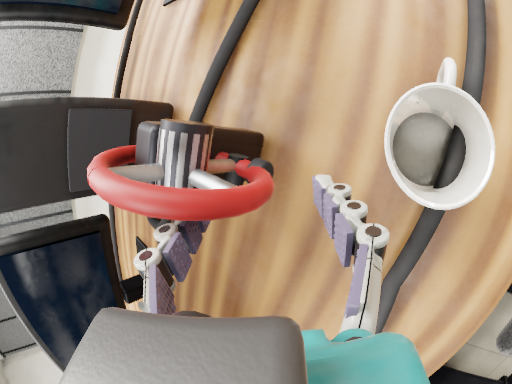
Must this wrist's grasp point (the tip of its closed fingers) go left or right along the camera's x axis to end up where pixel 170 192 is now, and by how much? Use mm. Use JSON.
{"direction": "left", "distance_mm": 47}

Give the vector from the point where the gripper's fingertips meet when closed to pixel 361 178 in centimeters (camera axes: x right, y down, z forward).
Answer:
(11.8, -2.5, 8.1)

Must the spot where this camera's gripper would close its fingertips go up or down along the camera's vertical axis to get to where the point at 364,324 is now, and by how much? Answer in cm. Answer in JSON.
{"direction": "down", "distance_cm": 3.1}

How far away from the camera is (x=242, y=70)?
30.1 cm

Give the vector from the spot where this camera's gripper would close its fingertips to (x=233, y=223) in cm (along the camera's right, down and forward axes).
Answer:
(-4.0, 4.2, 20.9)

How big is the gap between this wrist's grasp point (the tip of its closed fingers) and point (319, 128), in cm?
15.2

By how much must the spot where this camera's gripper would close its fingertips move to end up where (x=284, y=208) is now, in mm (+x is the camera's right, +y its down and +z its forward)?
(36, 13, 148)

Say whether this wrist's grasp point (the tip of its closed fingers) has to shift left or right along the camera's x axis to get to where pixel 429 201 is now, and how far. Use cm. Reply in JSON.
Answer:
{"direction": "right", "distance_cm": 12.0}

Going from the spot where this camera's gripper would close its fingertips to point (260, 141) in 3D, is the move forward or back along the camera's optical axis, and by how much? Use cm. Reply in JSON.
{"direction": "forward", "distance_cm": 13.8}

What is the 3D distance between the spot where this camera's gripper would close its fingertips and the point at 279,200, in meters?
0.153

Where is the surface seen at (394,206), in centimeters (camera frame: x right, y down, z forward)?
(15.5, 1.6, 21.1)

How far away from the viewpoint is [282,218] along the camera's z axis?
0.301 metres

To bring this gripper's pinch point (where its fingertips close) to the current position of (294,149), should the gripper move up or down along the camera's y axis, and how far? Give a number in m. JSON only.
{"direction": "up", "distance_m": 0.064}

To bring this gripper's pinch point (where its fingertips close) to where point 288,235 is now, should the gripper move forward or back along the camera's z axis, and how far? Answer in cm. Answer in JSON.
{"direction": "forward", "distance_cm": 15.0}

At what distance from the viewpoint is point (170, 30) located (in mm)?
399

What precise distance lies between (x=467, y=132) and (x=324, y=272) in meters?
0.240

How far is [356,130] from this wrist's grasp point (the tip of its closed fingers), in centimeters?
15.6

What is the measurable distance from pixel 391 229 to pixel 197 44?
17.70 inches

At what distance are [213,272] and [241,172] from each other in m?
0.280

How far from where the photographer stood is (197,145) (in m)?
0.154
